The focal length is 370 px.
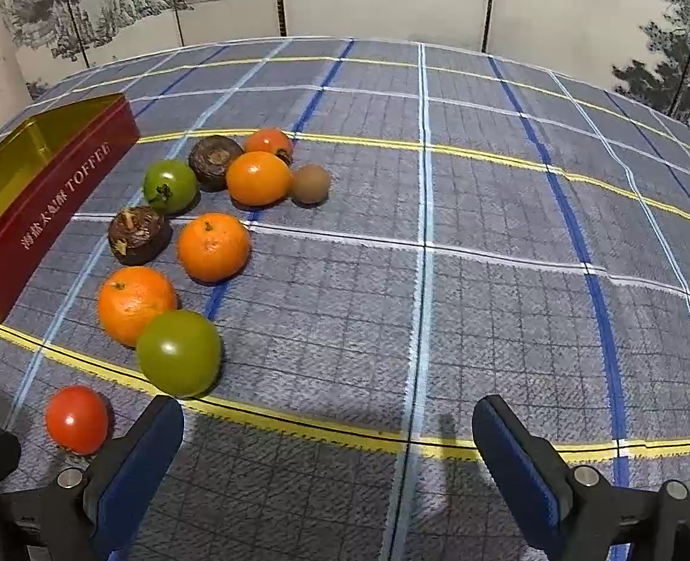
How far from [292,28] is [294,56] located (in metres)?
0.477

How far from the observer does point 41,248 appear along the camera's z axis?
0.205m

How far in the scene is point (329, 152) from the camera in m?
0.269

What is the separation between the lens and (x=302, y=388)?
15.4cm

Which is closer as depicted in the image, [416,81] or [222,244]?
[222,244]

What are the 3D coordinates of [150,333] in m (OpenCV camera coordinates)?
(-0.078, 0.021, 0.134)

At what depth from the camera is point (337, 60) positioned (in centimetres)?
41.8

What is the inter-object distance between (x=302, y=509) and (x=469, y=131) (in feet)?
1.002

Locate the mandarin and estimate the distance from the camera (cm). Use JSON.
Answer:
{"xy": [135, 304], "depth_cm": 14.8}

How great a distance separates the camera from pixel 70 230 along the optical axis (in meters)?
0.225

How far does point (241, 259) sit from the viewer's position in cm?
18.6

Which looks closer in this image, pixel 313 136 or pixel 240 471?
pixel 240 471

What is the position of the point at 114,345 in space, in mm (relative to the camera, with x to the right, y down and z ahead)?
(-120, 33, 165)

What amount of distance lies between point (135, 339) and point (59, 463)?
0.077 m

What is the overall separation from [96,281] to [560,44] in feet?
3.126

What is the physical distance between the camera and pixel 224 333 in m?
0.171

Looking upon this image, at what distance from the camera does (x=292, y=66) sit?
0.409 meters

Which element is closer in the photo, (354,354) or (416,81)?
(354,354)
